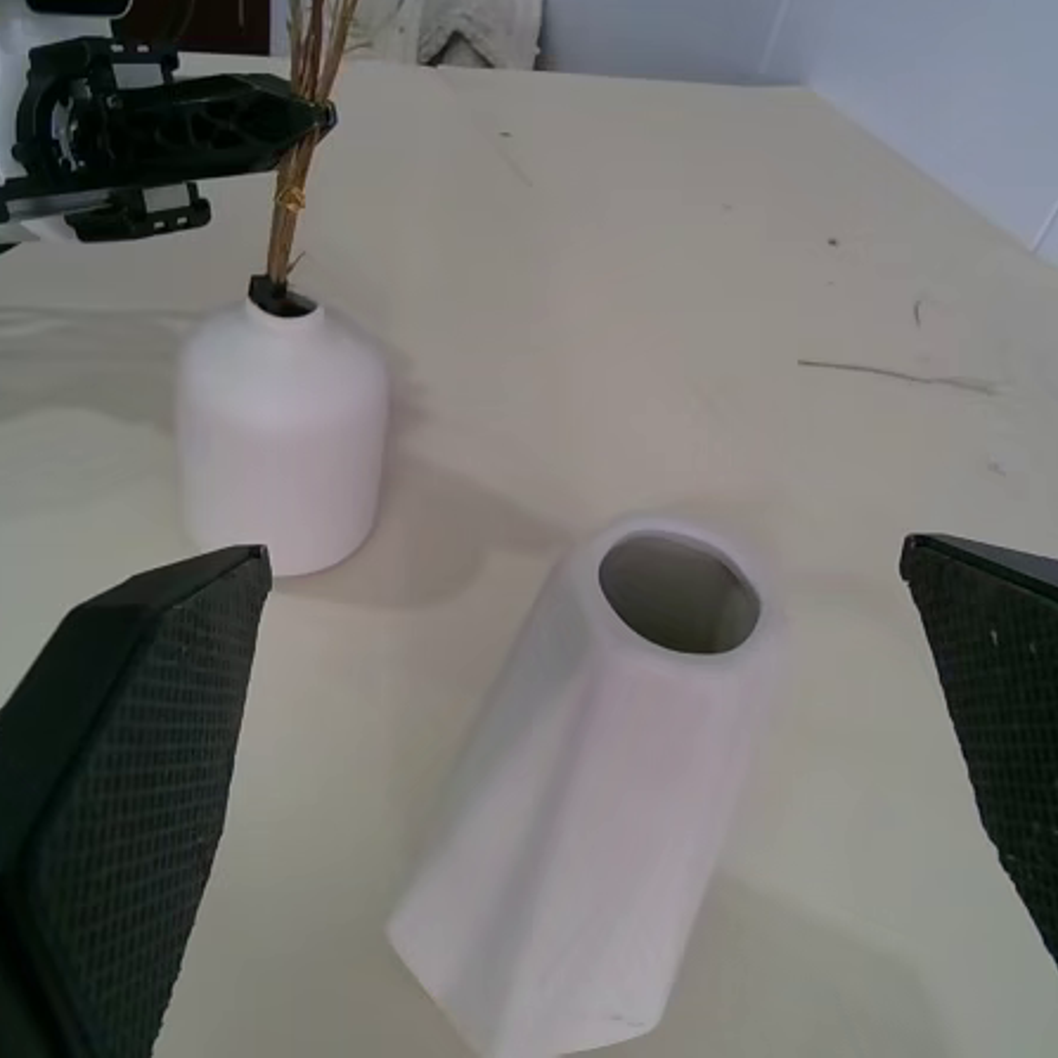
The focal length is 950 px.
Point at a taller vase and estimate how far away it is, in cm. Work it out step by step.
Position in the image: (282, 389)
Edges: (177, 421), (385, 434)
Size in the image = sqrt((385 - 177)^2 + (434 - 421)^2) = 208 px
True size: about 6.7 cm
Depth = focal length * true size / size in the image = 950 * 6.7 / 208 = 30.6 cm
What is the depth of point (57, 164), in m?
0.288
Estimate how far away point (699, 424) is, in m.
0.458
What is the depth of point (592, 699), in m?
0.169
